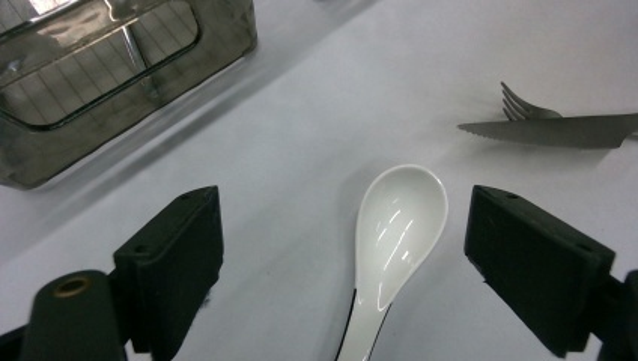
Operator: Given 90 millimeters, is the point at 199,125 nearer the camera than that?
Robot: no
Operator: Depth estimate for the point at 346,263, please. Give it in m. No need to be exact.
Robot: 0.17 meters
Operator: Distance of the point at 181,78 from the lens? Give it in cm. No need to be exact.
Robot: 17 centimeters
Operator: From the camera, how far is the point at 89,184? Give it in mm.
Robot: 168 millimeters
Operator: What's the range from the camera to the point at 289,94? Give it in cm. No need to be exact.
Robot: 19 centimeters
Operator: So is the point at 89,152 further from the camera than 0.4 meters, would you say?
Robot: no
